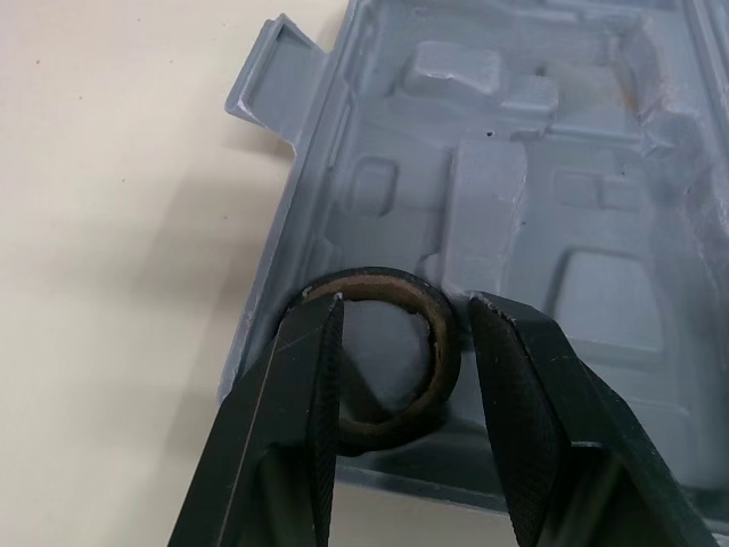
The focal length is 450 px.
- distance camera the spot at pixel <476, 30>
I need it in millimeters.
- I'd say 168 mm.
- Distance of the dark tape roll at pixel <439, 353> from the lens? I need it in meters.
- Close to 0.100 m.
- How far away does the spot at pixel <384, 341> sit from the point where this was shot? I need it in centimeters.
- 10.4 cm.
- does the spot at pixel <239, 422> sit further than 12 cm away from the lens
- No
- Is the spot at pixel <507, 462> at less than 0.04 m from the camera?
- No
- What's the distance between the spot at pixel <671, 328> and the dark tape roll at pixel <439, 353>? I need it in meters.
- Close to 0.059 m.
